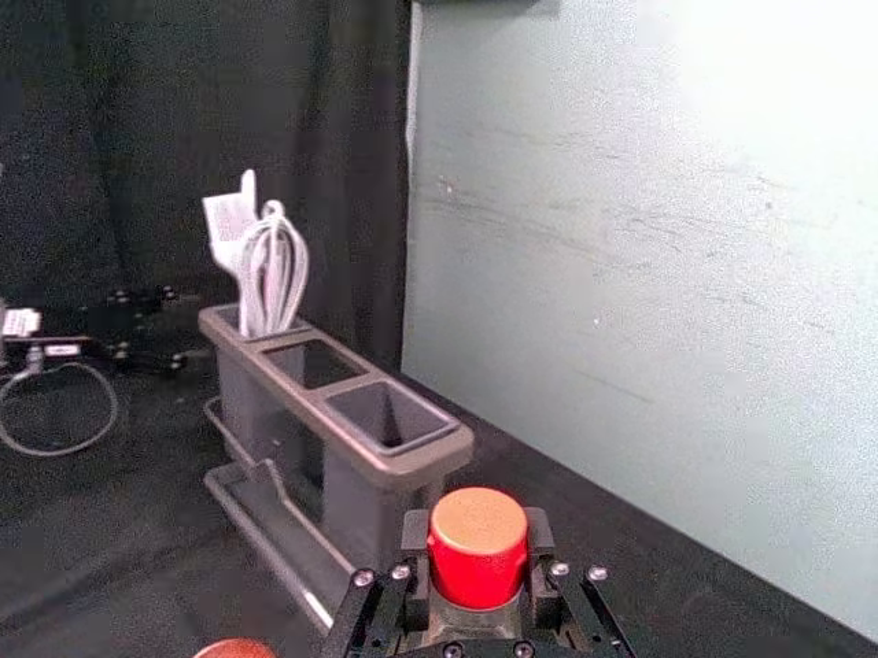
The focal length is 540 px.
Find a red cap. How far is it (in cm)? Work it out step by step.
Pixel: (476, 540)
Endpoints: (477, 488), (477, 609)
Size in pixels = 609 − 488 = 121 px
Actual size ≈ 3.1 cm
Distance from the camera = focal length × actual size ÷ size in pixels = 540 × 3.1 ÷ 121 = 13.8 cm
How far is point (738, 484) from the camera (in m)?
0.73
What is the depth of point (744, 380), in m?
0.69
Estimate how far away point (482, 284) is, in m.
0.96
